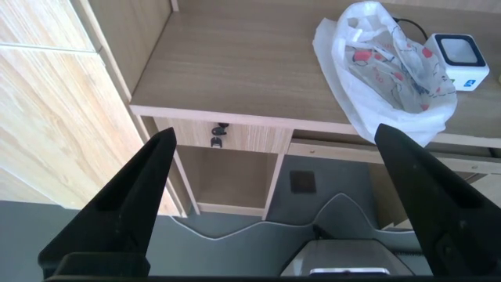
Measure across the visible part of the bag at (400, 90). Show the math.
Actual span ≈ 28.4 cm
Edges: (340, 18), (436, 134)
Span in the image = √((436 - 340)² + (134 - 18)²) = 151 px
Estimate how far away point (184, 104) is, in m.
0.466
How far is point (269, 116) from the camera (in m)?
0.467
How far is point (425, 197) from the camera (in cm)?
9.2
